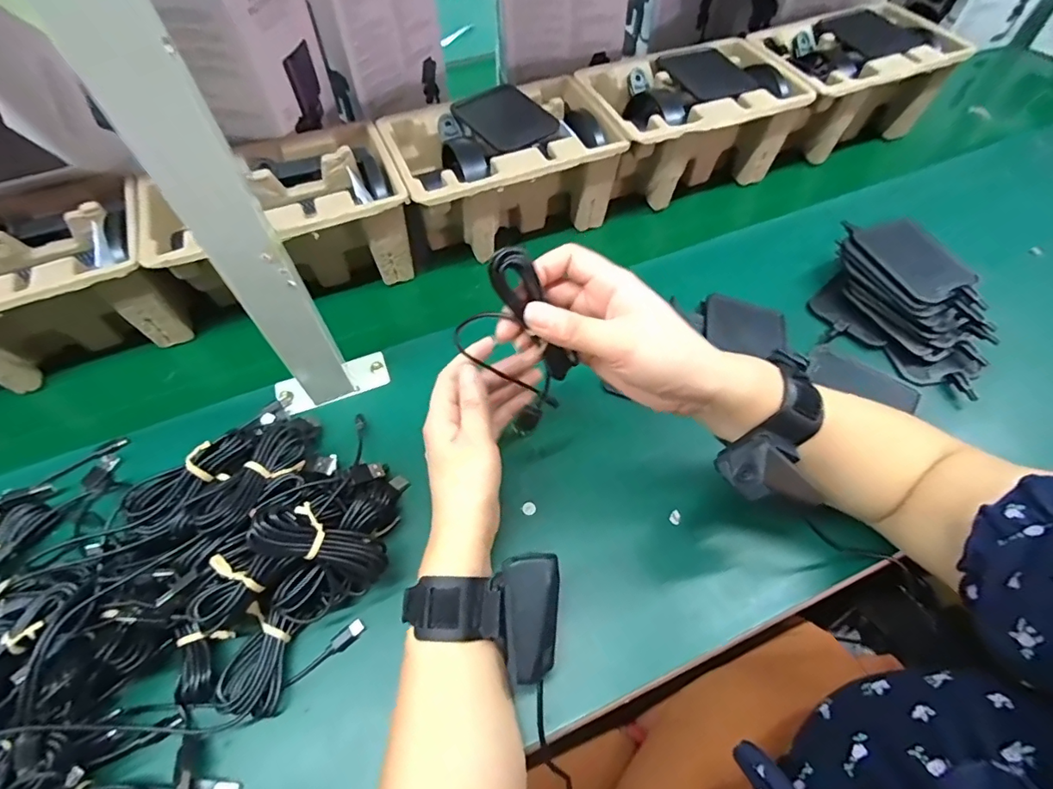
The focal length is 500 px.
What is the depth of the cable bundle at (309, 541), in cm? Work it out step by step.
Endpoints: (256, 518), (387, 566)
True span ≈ 9.1 cm
Apparent span = √((387 - 256)² + (566 - 518)²) = 140 px
Depth = focal length × true span / apparent span = 500 × 9.1 / 140 = 32.5 cm
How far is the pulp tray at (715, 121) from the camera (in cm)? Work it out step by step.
Endpoints: (624, 156), (814, 101)
True span ≈ 23.3 cm
Apparent span = √((814 - 624)² + (156 - 101)²) = 198 px
Depth = focal length × true span / apparent span = 500 × 23.3 / 198 = 58.8 cm
